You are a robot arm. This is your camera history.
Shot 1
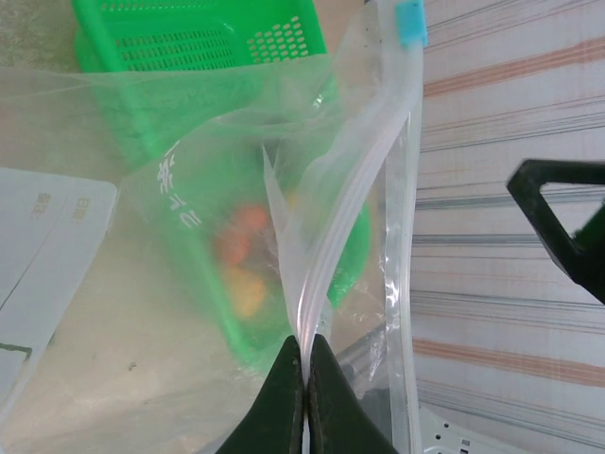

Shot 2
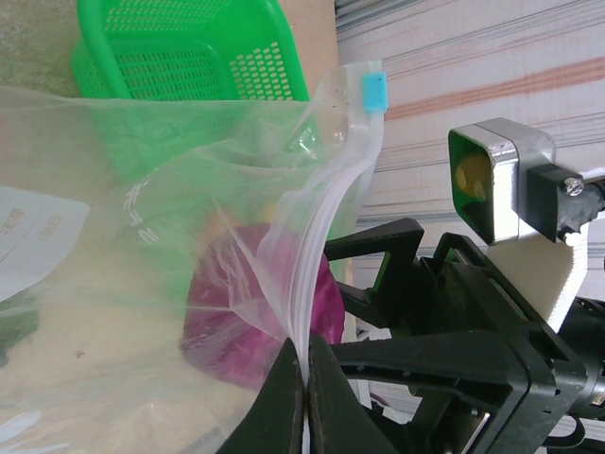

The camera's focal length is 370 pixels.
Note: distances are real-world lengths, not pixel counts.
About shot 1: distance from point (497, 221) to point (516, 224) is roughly 0.032 meters
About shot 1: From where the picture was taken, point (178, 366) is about 0.369 meters away.
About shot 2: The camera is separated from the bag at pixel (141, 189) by 0.357 meters.
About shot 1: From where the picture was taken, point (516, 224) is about 0.652 meters away.
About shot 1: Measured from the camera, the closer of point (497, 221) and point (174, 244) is point (174, 244).
